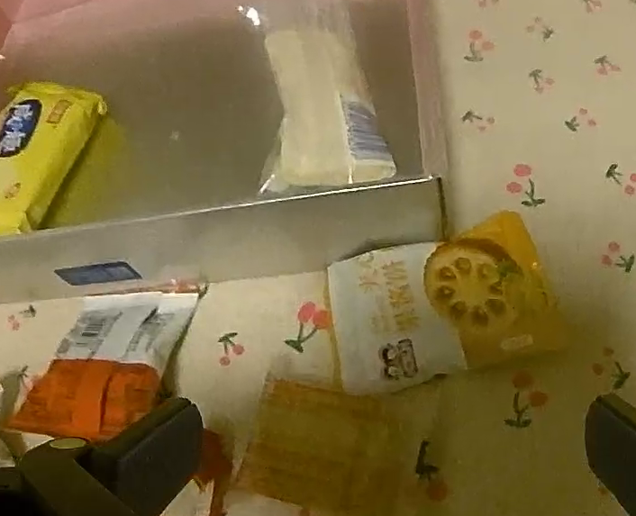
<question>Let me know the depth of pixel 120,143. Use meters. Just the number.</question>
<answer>0.294</answer>
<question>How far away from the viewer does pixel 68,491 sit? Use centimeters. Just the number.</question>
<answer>8.0</answer>
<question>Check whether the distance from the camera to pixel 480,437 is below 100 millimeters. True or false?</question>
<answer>false</answer>
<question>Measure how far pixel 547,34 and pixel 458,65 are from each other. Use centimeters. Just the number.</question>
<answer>4.4</answer>
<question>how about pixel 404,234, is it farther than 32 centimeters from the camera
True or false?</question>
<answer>false</answer>
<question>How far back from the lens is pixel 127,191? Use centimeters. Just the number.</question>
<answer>27.9</answer>
